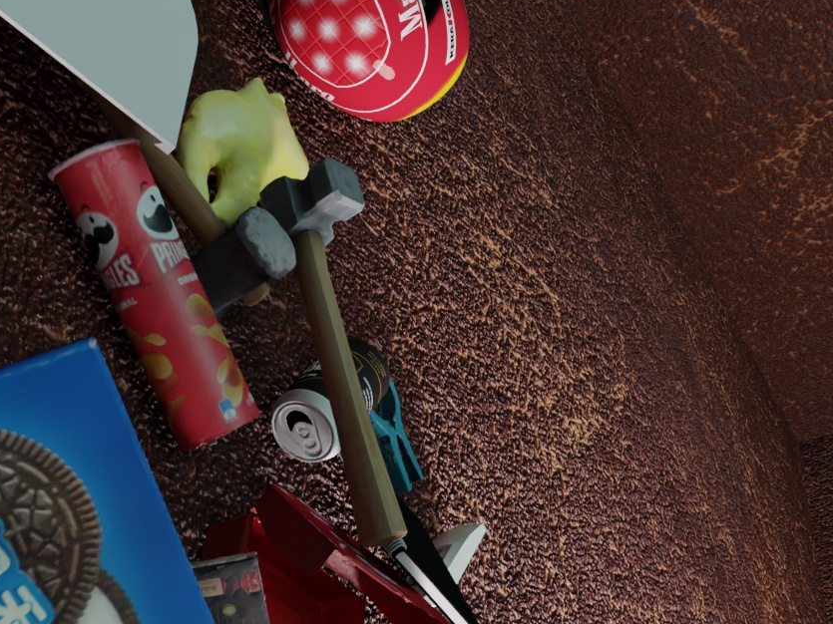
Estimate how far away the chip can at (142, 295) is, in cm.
69.7
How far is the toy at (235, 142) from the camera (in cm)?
86.1
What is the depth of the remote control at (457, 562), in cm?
92.6
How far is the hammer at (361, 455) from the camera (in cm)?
75.4
